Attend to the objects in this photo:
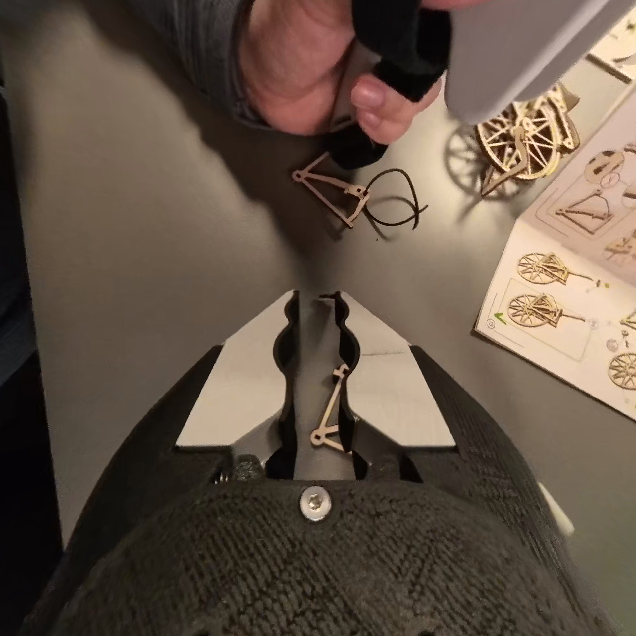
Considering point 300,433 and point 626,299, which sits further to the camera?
point 626,299

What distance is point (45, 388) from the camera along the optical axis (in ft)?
0.435

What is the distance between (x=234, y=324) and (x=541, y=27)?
0.154 m

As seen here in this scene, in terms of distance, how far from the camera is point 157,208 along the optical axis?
15.2 centimetres

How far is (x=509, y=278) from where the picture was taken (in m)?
0.177

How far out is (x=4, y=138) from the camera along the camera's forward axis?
15.0 cm

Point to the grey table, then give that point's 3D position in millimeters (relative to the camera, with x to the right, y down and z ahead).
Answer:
(137, 206), at (-102, -63, 151)

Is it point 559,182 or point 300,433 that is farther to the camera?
point 559,182

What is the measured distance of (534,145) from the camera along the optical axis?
0.592 ft

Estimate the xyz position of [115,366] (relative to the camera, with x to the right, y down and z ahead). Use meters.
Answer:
(-0.105, 0.025, 0.139)

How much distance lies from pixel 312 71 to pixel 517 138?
0.464 ft

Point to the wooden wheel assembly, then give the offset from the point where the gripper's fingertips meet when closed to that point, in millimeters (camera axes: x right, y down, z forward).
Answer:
(523, 148), offset (123, -88, 6)

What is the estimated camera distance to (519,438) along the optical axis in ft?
0.535

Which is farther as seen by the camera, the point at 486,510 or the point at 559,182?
the point at 559,182

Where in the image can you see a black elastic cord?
(392,203)

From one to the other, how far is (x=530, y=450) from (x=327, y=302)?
154mm

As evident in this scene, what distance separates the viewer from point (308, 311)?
156 millimetres

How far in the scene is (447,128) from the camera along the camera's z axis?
0.187 metres

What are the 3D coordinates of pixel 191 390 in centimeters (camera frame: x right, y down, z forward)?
(-3.7, 2.1, 7.9)

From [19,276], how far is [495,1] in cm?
23.1
